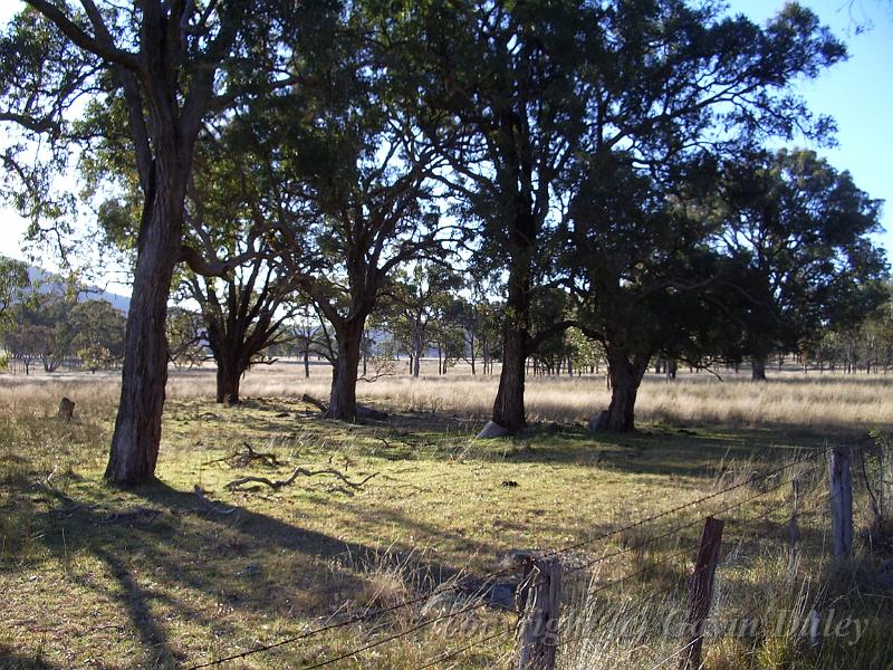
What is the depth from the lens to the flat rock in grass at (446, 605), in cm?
535.2
